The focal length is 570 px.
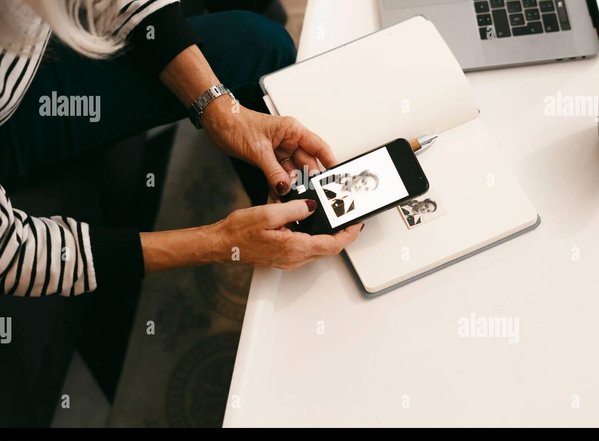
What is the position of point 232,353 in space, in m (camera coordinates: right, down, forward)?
(-0.15, 0.29, 1.25)

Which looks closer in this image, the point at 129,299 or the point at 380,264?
the point at 380,264

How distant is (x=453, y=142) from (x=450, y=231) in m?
0.12

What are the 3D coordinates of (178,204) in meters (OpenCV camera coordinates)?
(-0.29, -0.04, 1.37)

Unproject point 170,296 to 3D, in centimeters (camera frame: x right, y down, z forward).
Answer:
(-29, 17, 130)

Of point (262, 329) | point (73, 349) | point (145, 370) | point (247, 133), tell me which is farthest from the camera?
point (145, 370)

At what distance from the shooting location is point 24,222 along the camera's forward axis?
27.2 inches

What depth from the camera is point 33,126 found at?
825 millimetres

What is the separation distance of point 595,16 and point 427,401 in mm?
530

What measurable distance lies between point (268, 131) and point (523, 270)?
354mm

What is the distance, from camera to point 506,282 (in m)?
0.65

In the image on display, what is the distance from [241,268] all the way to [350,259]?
68 centimetres

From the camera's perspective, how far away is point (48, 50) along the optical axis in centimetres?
82

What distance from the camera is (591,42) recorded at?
0.72 meters

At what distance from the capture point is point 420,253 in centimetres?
64

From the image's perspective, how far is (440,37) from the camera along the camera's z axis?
2.31 ft

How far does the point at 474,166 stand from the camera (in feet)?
2.21

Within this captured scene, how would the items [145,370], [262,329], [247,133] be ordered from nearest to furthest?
1. [262,329]
2. [247,133]
3. [145,370]

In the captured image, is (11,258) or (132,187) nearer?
(11,258)

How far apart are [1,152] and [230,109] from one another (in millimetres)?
328

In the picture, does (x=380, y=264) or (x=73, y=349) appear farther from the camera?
(x=73, y=349)

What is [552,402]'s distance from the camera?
23.6 inches
